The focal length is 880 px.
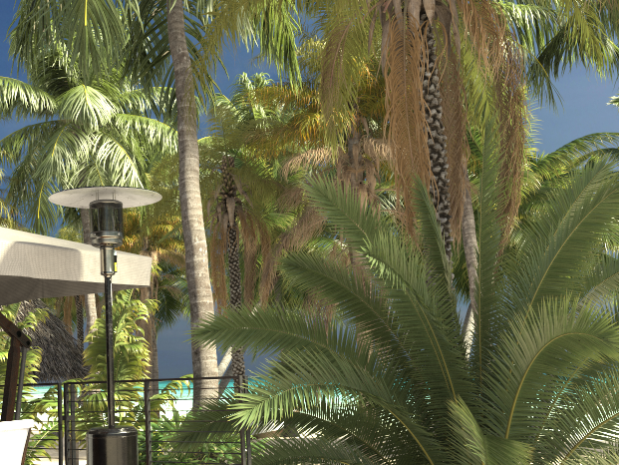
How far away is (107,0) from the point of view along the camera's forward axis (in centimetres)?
1340

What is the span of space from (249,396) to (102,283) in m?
1.67

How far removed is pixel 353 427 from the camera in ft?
24.8

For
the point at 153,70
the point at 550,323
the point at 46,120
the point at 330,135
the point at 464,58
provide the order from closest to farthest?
1. the point at 550,323
2. the point at 464,58
3. the point at 330,135
4. the point at 153,70
5. the point at 46,120

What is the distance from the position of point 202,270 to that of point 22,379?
7277 mm

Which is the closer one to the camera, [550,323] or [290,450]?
[550,323]

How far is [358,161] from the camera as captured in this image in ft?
70.5

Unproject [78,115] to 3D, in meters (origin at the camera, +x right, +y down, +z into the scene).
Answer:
(-7.18, -3.64, 27.24)

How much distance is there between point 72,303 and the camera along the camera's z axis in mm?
39284

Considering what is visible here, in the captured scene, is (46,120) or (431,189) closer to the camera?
(431,189)

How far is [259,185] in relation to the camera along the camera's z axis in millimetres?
21856

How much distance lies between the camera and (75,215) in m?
32.6

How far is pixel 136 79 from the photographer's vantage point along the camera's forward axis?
16.5 metres

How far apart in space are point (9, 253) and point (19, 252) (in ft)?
0.26

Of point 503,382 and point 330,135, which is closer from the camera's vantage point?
point 503,382

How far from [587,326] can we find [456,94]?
235 inches

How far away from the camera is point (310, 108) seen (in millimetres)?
22007

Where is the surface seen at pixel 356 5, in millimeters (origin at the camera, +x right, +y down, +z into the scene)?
(417, -2043, 8095)

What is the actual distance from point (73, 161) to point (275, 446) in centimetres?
2333

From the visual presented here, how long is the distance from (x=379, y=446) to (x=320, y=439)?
2.77 ft

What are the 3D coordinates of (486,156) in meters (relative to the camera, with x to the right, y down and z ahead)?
(1.41, -0.61, 7.19)

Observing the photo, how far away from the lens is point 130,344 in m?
12.7

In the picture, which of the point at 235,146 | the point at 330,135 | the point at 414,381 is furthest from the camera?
the point at 235,146
